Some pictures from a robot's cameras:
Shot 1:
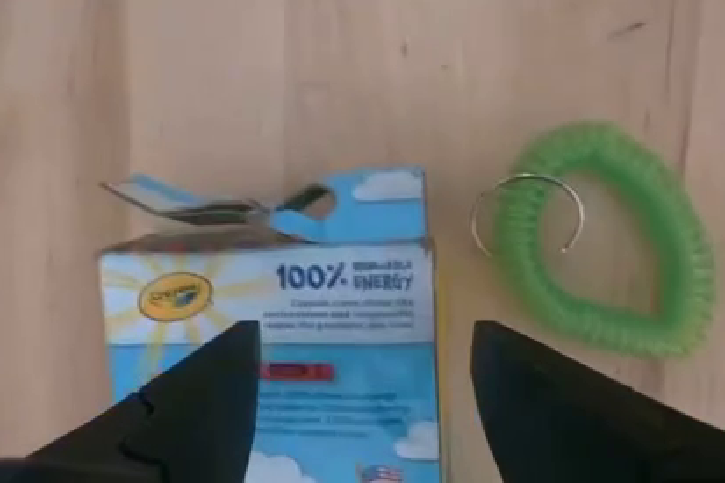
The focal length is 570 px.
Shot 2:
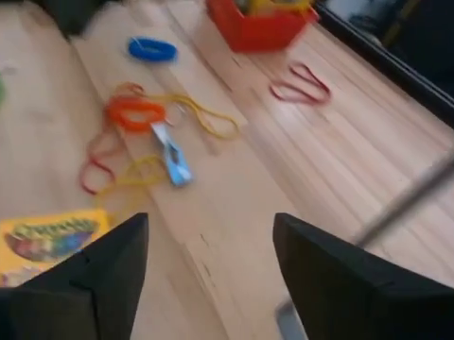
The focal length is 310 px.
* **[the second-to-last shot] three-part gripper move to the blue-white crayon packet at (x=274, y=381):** 0.020 m left, 0.009 m down, 0.001 m back.
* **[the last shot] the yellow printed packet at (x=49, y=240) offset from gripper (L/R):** 0.101 m left.
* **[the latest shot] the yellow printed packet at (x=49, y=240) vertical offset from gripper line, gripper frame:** 0.057 m down.
